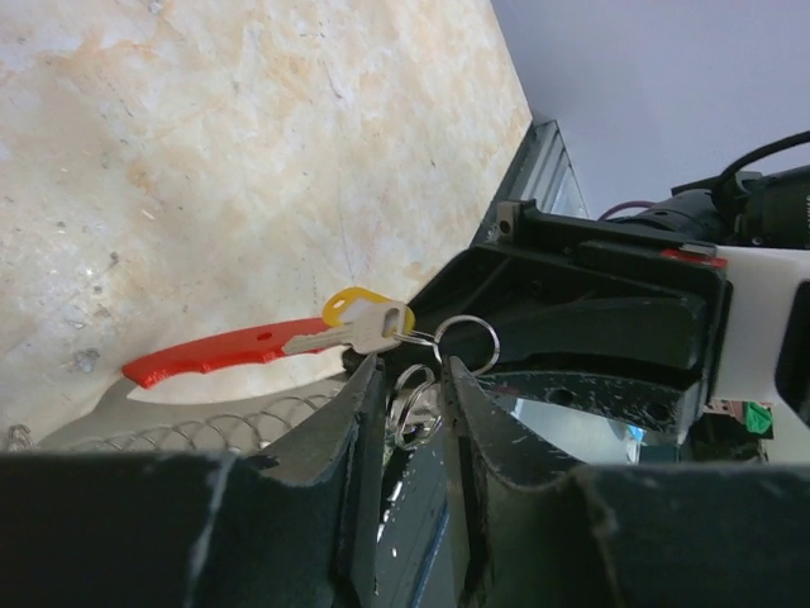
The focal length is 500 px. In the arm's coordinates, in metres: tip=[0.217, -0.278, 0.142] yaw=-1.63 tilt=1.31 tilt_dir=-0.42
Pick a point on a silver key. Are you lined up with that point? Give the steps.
Silver key: at (370, 335)
Spot straight below the gripper: (191, 391)
Offset right in the picture ≈ 0.011 m
Offset up in the picture ≈ 0.016 m
Picture right, in the arm's axes = (cos(yaw), sin(yaw)) = (cos(-1.63), sin(-1.63)) = (-0.059, -0.998)
Picture up, in the arm's axes = (-sin(yaw), cos(yaw)) = (0.998, -0.059)
Move = offset right · picture right + offset up · picture up = 0.011 · (-0.059, -0.998) + 0.016 · (0.998, -0.059) = (0.015, -0.012) m
Target = tip + move = (0.217, -0.278) + (0.015, -0.012) = (0.232, -0.290) m
Distance to move = √(0.015² + (-0.012)²) = 0.019 m
Lined up (within 0.02 m)? 0.019 < 0.02, so yes
